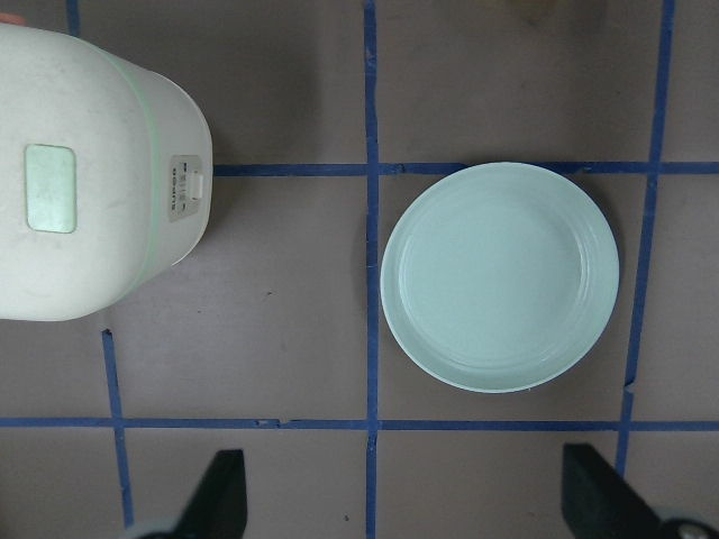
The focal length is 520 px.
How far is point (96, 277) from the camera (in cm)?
28.7
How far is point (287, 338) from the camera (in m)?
0.482
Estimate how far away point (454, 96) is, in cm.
43.2
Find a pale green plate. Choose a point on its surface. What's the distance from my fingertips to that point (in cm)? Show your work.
Where the fingertips would meet: at (401, 461), depth ≈ 16.0 cm
Pale green plate: at (500, 264), depth ≈ 45.5 cm
Ahead = object depth - fingertip depth = 45.5 - 16.0 = 29.5 cm
Right of the fingertips ≈ 10.7 cm
Down from the fingertips ≈ -6.1 cm
Total distance = √(ahead² + right² + down²) = √(29.5² + 10.7² + (-6.1)²) = 32.0 cm
